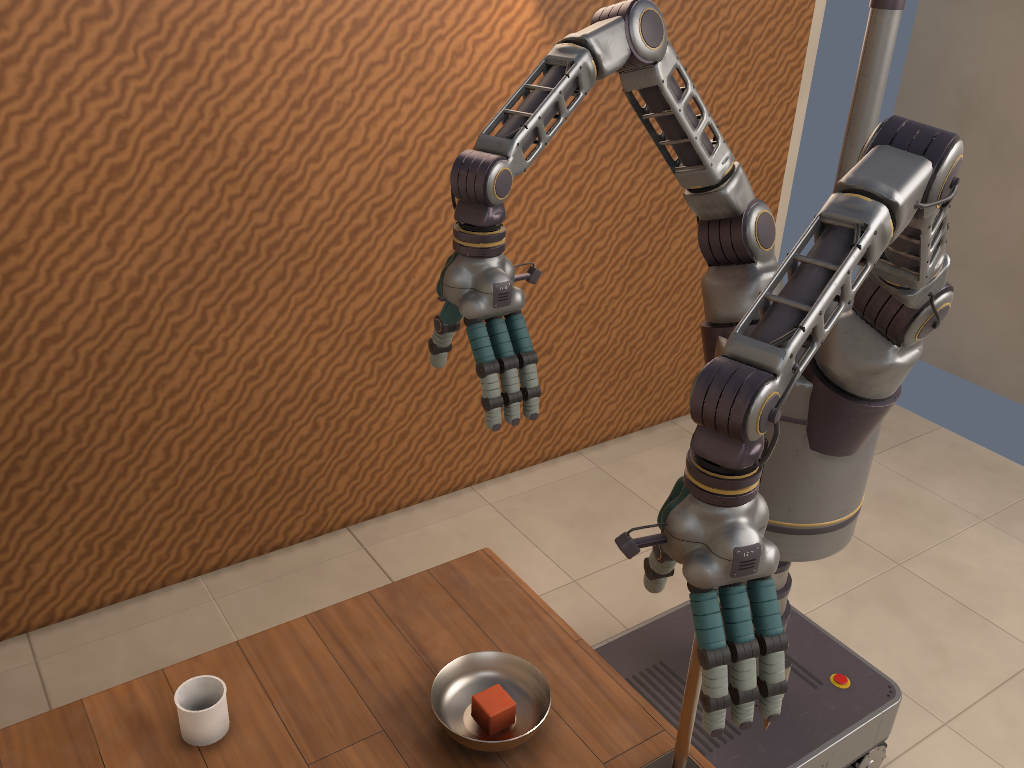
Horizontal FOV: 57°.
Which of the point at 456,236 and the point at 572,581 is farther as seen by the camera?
the point at 572,581

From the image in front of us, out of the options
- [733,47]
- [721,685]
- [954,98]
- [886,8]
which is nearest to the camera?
[721,685]

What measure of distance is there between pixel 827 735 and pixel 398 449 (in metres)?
1.639

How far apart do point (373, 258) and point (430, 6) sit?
734 mm

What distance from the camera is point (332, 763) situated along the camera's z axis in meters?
1.333

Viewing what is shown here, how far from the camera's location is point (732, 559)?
1022mm

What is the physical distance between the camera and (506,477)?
352.3cm

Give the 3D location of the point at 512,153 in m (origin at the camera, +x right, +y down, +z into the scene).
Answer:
(0.001, -0.350, 1.421)

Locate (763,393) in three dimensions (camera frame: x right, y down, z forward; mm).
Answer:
(259, 10, 964)

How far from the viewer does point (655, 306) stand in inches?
143.00

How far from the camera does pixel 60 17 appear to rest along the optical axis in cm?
211.5

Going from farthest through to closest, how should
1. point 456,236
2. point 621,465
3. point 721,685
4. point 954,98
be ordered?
point 954,98 > point 621,465 > point 456,236 > point 721,685

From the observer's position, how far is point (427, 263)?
2949mm

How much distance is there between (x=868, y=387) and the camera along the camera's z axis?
5.475 ft

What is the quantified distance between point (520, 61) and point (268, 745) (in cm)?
214.8

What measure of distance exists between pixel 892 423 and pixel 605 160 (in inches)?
72.01

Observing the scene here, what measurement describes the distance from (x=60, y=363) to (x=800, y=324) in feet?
6.747

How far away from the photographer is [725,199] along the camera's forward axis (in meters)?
1.804

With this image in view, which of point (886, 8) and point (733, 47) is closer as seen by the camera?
point (886, 8)

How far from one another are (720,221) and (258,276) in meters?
1.372

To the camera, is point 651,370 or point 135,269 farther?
point 651,370

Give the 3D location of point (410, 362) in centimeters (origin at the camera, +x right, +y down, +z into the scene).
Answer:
(-33.3, -7.1, 307.0)

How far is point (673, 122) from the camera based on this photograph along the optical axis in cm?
172.6
